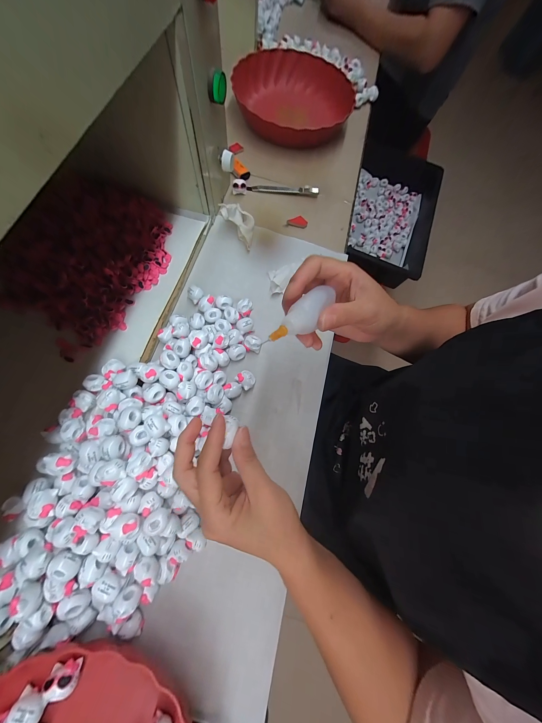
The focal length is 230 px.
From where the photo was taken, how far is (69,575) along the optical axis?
222mm

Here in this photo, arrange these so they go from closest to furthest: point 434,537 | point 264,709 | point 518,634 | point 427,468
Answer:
point 518,634 → point 434,537 → point 427,468 → point 264,709

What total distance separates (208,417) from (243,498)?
12.8 cm

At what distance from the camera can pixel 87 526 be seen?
22.2cm

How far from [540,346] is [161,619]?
0.44 meters

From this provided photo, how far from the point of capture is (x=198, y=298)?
0.35 metres

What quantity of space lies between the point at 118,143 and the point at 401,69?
0.64 metres

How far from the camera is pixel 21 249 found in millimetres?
312

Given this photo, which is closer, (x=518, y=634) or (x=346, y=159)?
(x=518, y=634)

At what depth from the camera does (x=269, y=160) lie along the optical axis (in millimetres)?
500

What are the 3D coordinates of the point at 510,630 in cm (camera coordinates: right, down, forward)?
(12.5, 14.1, 12.3)

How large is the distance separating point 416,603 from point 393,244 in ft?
2.64

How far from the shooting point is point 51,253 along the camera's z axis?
308mm

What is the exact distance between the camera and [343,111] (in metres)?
0.51

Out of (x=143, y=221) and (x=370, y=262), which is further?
(x=370, y=262)

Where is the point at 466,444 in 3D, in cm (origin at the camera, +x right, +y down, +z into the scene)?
(15.1, 6.4, 18.1)

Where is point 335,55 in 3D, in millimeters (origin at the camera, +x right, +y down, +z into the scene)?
(145, -683, 525)

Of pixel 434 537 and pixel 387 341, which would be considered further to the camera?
pixel 387 341

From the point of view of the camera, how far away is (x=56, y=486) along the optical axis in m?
0.24

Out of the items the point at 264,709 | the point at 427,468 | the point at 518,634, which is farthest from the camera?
the point at 264,709

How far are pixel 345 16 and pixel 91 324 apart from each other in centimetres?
88.1

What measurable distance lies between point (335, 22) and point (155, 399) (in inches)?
37.22

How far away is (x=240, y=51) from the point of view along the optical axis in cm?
57.0
